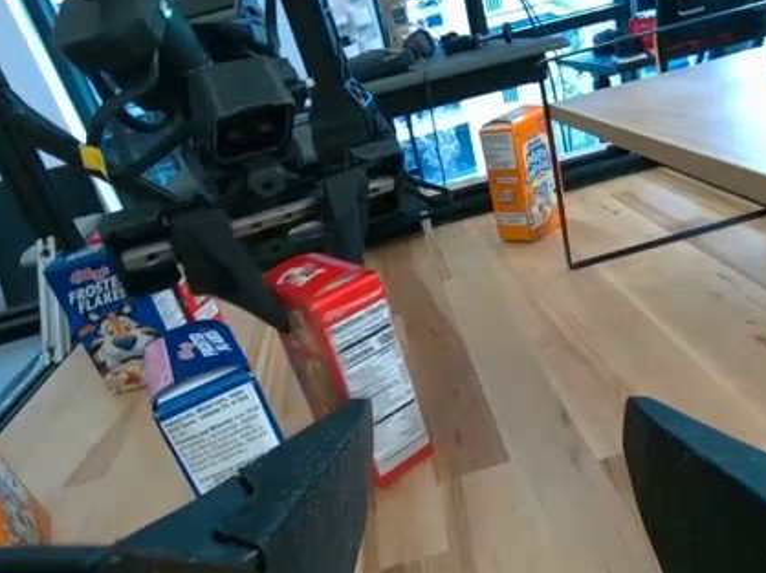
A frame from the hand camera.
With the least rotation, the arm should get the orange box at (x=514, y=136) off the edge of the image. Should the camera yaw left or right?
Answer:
left
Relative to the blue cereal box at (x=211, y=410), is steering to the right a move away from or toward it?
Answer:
away from
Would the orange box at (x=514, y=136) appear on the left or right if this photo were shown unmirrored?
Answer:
right
